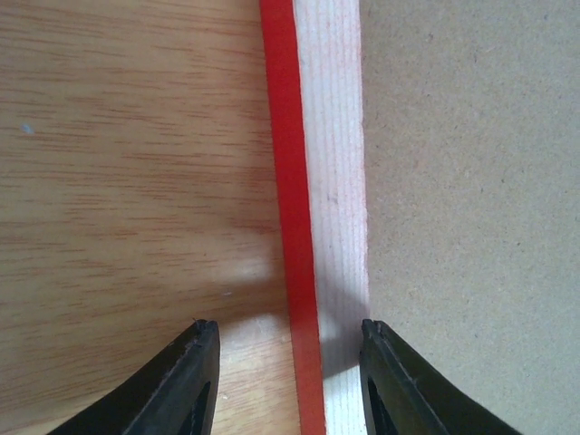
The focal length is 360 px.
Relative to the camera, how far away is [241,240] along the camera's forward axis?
0.319 ft

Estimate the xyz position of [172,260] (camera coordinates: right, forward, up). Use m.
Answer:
(-0.029, 0.091, -0.012)

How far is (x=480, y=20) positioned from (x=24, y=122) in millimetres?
132

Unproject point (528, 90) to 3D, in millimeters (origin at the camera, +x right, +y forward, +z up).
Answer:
(88, 129, 46)

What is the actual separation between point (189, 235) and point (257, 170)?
0.02 m

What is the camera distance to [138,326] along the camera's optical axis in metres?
0.09

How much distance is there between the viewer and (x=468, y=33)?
11.3 centimetres

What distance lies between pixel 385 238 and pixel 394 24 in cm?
6.4

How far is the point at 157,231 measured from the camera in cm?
8.8

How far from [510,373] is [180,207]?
156mm

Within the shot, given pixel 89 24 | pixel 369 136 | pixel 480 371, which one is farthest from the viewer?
pixel 480 371

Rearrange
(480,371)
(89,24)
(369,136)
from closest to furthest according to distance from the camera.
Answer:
(89,24), (369,136), (480,371)

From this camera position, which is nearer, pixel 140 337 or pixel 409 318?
pixel 140 337

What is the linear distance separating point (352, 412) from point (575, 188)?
0.439 ft

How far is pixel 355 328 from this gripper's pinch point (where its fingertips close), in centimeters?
1.8

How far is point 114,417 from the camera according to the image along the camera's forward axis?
0.05m

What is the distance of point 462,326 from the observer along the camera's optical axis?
0.442 ft

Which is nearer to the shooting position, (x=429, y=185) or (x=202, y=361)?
(x=202, y=361)

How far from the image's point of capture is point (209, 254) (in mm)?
94

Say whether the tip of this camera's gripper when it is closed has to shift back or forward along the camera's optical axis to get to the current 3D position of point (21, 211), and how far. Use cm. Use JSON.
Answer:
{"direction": "back", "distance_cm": 2.0}

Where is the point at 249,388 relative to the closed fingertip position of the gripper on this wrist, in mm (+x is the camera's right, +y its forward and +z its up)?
(-12, 13, -20)

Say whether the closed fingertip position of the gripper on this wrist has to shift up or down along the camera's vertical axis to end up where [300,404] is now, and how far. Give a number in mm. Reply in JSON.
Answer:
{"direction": "down", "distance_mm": 27}

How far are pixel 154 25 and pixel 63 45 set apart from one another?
1.9 cm

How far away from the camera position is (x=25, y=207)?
0.248ft

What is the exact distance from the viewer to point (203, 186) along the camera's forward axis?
9.0cm

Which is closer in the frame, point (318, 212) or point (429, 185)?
point (318, 212)

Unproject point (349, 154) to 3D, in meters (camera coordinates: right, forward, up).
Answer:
(0.015, 0.085, 0.014)
